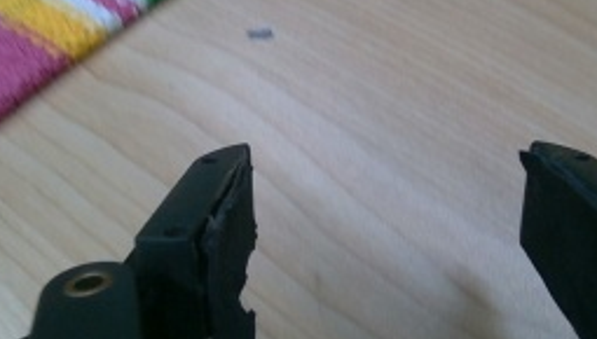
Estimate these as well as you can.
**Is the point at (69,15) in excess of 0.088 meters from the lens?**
Yes

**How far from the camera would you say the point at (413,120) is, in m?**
About 0.147 meters

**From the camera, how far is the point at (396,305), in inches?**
About 4.9 inches

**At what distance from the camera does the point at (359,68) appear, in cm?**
About 15.7 centimeters

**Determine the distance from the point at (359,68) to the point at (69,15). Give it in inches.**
About 3.8 inches

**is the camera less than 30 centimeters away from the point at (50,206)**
Yes

